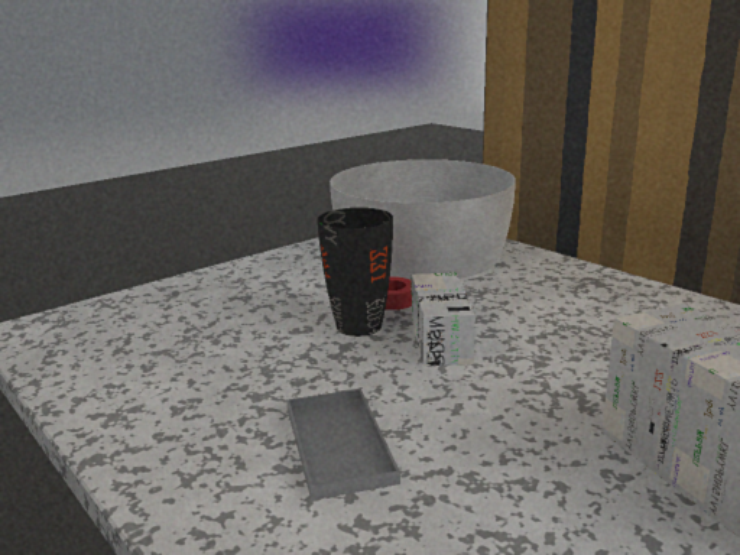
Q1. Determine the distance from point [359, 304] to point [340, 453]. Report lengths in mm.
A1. 200 mm.

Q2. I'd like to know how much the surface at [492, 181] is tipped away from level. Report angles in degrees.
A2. 86 deg.

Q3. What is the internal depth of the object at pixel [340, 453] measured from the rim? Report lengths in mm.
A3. 8 mm.

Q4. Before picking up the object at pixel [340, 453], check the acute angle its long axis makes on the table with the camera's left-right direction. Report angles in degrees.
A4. 76 deg.

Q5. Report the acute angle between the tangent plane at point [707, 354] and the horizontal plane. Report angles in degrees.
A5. 0 deg.

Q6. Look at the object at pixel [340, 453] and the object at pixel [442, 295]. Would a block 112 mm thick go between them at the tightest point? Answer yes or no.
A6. No.

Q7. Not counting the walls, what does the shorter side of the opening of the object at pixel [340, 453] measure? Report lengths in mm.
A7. 59 mm.

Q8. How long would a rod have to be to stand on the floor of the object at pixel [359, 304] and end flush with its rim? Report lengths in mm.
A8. 115 mm.

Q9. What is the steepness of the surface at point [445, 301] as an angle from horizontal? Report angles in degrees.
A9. 0 deg.

